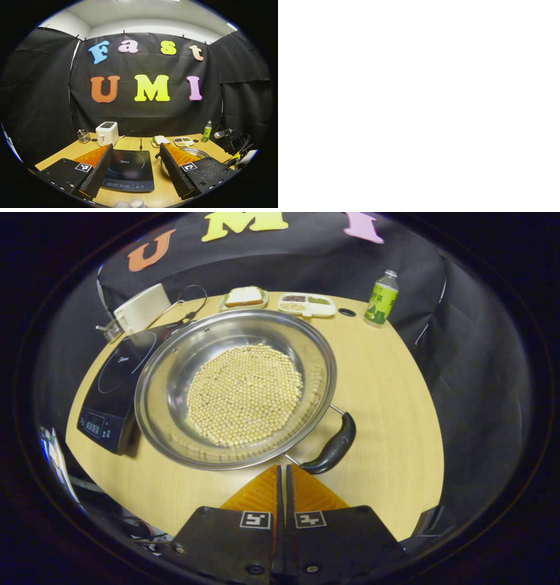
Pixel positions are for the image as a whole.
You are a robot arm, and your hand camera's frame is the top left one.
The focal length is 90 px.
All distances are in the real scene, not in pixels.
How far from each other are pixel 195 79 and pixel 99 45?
3.943 feet

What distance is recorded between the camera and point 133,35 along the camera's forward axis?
860 millimetres

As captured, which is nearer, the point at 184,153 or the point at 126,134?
the point at 184,153

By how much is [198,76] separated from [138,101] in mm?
745

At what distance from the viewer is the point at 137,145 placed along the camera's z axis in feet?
2.061

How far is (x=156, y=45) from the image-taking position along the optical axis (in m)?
0.853

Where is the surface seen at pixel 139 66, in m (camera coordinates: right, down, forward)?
(0.002, -0.444, 0.877)

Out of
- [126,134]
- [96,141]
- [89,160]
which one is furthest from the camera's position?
[126,134]

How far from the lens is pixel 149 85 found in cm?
87.8

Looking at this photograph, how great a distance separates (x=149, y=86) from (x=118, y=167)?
0.787 m

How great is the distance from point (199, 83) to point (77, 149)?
1.287m

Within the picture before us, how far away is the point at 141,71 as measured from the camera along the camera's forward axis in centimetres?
88.0

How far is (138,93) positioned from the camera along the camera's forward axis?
34.49 inches

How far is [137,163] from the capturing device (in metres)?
0.354

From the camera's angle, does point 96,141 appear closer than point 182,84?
Yes

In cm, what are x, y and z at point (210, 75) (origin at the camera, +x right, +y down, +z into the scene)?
(85.1, -38.5, 80.5)

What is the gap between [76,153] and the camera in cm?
40.3

